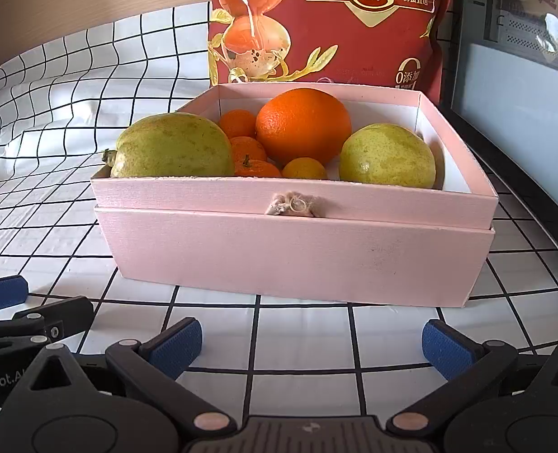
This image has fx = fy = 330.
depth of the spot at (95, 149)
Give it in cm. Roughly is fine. About 38 cm
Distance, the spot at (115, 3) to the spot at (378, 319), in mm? About 490 mm
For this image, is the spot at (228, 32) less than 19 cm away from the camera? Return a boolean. False
